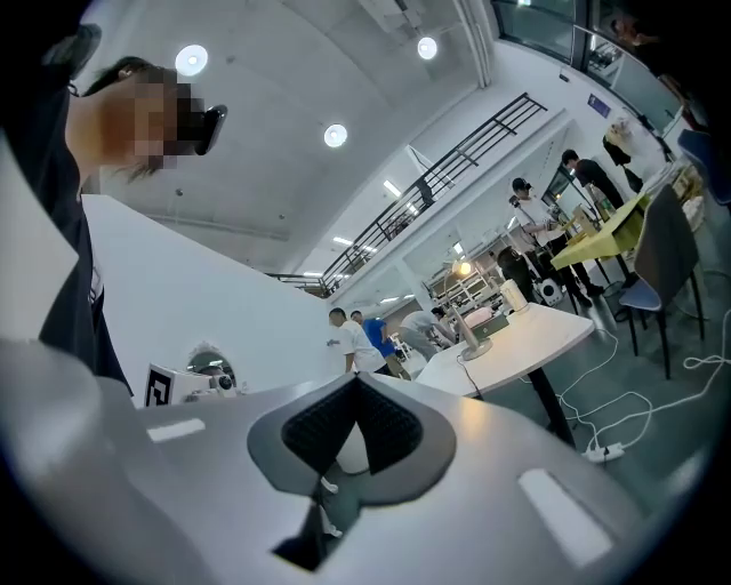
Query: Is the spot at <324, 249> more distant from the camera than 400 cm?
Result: Yep.
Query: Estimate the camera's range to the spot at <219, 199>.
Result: 368 cm.
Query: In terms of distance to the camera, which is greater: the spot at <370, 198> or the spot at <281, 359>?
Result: The spot at <370, 198>.
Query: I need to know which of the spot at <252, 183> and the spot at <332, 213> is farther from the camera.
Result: The spot at <332, 213>.
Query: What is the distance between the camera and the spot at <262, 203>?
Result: 441 cm.
